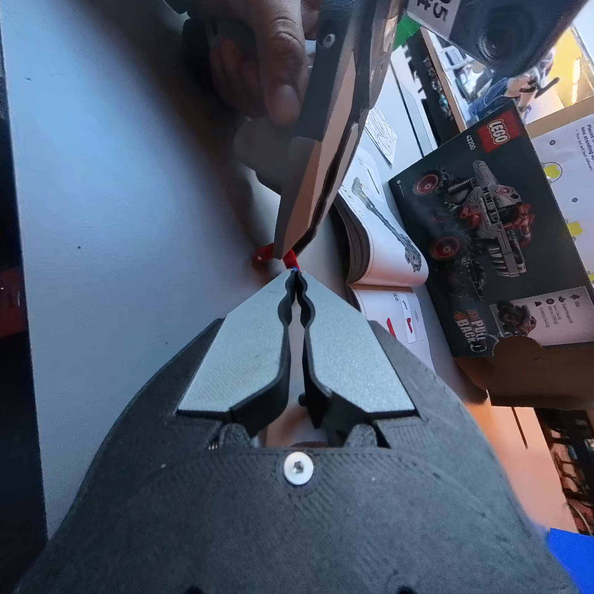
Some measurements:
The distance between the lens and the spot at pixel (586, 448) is one hundred forty-five centimetres.
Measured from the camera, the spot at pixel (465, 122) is one hundred fifty-three centimetres away.
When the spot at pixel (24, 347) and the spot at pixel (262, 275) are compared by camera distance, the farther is the spot at pixel (262, 275).
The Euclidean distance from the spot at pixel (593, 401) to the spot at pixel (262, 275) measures forty-two centimetres.
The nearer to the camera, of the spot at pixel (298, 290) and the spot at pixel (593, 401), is the spot at pixel (298, 290).
